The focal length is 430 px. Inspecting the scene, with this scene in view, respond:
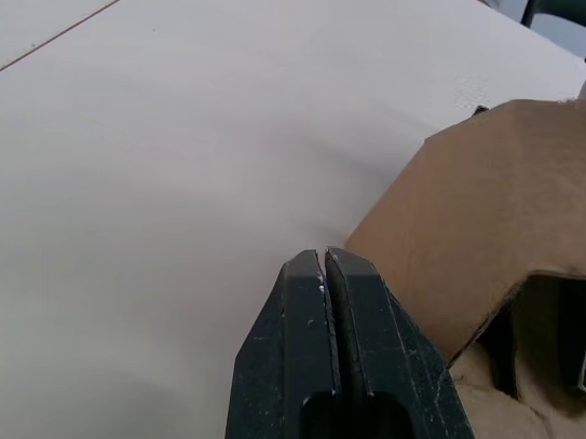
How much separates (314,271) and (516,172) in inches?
1.97

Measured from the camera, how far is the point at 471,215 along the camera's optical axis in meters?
0.092

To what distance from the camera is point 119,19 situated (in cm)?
25.4

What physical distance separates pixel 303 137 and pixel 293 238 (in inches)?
2.86

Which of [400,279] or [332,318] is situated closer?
[332,318]

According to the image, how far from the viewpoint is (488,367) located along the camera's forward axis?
0.339 ft

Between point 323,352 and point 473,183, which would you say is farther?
point 473,183

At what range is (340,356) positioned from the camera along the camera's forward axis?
6.5 cm

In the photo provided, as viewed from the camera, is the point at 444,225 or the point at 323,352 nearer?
the point at 323,352

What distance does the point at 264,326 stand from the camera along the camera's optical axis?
0.220 ft

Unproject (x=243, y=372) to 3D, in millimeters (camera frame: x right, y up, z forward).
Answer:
(-7, -22, 60)

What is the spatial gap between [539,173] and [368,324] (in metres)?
0.054

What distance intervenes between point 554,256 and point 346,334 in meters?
0.042

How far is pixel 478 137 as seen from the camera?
103 mm

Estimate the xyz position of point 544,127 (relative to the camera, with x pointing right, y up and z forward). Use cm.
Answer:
(5.5, 2.0, 9.5)

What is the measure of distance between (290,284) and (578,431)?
0.076 metres

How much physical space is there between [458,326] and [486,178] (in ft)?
0.114

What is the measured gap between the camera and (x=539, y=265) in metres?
0.076

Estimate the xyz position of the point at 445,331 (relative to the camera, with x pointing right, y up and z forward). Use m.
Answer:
(0.030, -0.022, 0.083)

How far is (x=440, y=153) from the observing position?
11.4 centimetres

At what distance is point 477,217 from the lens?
0.090 m
